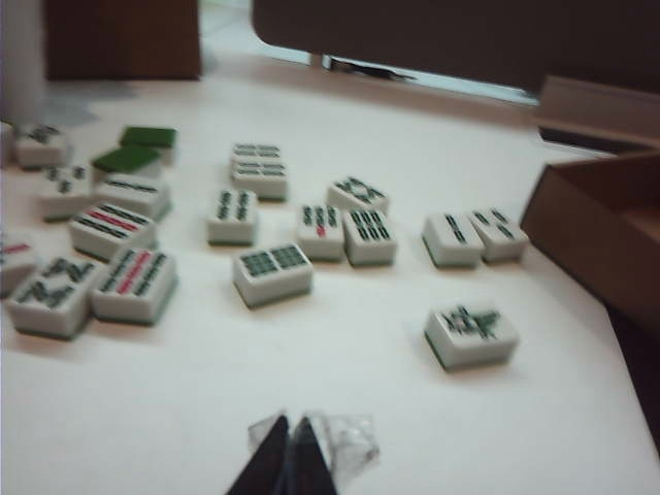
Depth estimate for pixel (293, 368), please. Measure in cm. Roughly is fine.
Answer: about 26 cm
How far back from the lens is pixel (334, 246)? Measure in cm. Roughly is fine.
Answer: about 33 cm
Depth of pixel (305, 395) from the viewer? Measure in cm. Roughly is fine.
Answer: about 24 cm
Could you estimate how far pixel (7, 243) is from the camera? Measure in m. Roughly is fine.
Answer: about 0.28 m
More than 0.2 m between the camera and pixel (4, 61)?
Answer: yes
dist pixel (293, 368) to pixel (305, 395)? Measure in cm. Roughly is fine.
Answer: about 2 cm
